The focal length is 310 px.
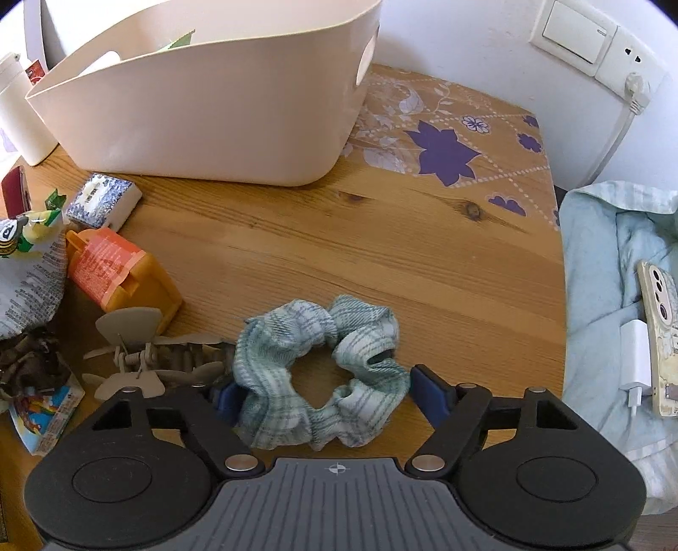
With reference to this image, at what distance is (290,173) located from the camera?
7.78 inches

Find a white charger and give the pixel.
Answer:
(636, 360)

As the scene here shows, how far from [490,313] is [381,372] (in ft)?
0.314

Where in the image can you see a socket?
[631,63]

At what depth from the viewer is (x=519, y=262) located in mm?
197

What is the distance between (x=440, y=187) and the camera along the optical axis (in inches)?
8.71

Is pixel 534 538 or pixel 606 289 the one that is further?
pixel 606 289

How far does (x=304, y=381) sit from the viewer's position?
0.163 metres

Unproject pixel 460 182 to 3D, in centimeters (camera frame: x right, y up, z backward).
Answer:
(9.4, 9.1, -22.5)

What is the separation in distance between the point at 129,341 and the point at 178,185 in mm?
140

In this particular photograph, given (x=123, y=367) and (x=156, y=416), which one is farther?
(x=123, y=367)

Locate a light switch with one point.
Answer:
(569, 31)

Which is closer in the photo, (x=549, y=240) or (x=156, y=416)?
(x=156, y=416)

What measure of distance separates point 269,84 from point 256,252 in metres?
0.104

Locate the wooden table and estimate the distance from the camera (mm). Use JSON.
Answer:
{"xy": [381, 237], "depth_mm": 204}

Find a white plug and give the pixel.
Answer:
[634,86]

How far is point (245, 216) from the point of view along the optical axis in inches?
8.16

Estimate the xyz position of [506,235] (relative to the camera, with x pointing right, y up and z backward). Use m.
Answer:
(0.120, 0.046, -0.206)

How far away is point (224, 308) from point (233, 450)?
0.433 ft

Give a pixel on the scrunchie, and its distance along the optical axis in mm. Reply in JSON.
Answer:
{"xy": [318, 373], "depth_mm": 165}

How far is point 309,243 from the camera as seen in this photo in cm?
20.2

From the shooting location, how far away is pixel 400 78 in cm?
28.5

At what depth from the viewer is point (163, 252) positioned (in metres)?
0.194
